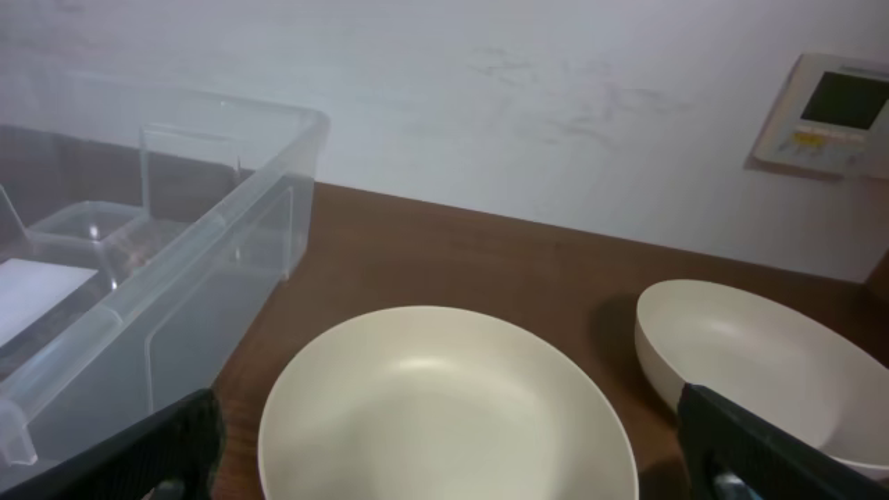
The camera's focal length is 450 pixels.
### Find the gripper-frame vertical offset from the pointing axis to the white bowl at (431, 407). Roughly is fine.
down: 0.15 m

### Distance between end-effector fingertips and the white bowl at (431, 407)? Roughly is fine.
0.22 m

